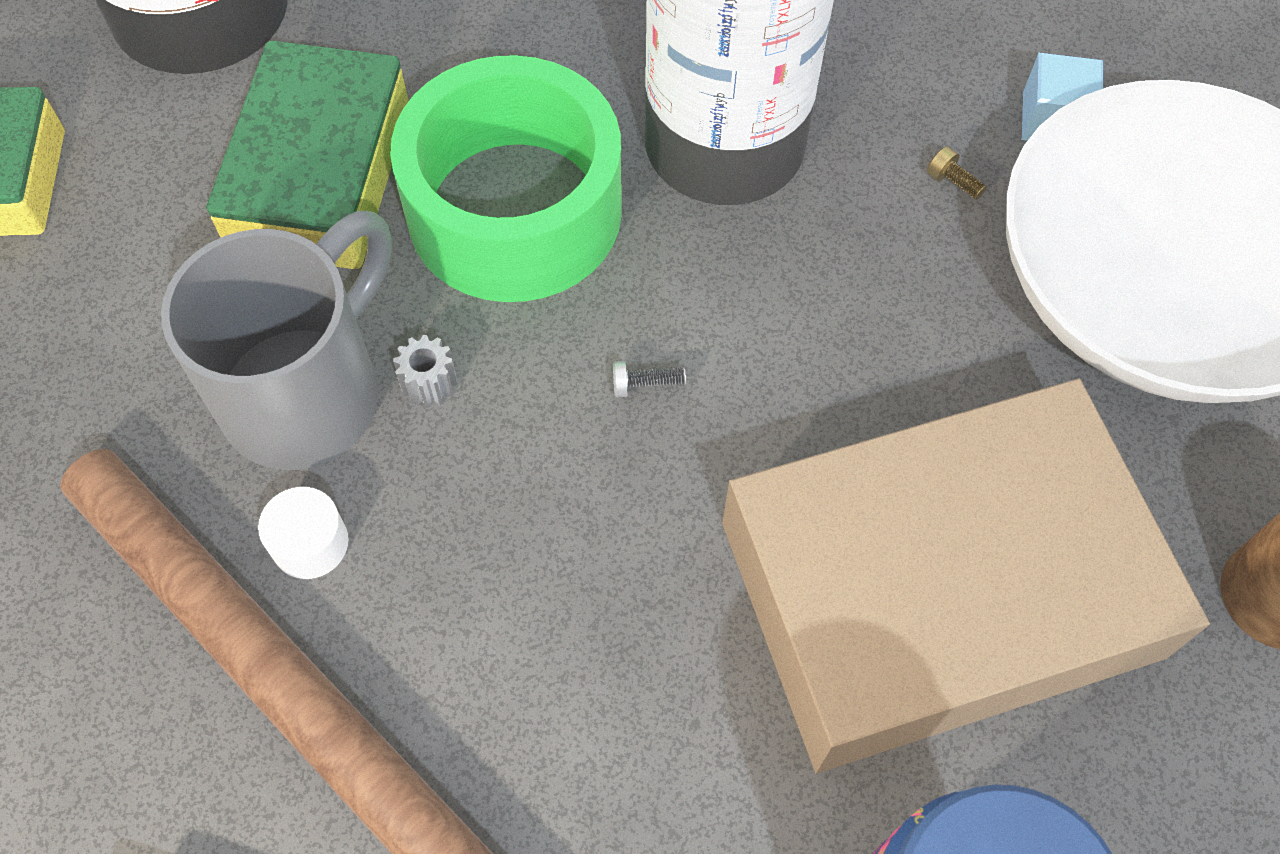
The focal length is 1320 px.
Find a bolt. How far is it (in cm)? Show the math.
Pixel: (644, 377)
Endpoints: (613, 379), (685, 379)
Size in pixels = 685 - 613 = 72 px
Real size ~ 3.1 cm
Distance = focal length * real size / size in pixels = 1320 * 3.1 / 72 = 56.8 cm
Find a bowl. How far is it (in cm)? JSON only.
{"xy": [1157, 237], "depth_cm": 59.5}
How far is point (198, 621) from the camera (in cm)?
49.2
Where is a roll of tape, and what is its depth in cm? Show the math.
Pixel: (498, 118)
Endpoints: (504, 56), (508, 301)
Size in pixels = sqrt((508 - 504)**2 + (301 - 56)**2) = 245 px
Real size ~ 10.8 cm
Distance = focal length * real size / size in pixels = 1320 * 10.8 / 245 = 58.2 cm
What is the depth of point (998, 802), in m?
0.343
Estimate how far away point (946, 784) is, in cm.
49.0
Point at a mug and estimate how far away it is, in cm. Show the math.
Pixel: (270, 325)
Endpoints: (267, 229), (308, 467)
Size in pixels = sqrt((308 - 267)**2 + (467 - 229)**2) = 242 px
Real size ~ 9.8 cm
Distance = focal length * real size / size in pixels = 1320 * 9.8 / 242 = 53.5 cm
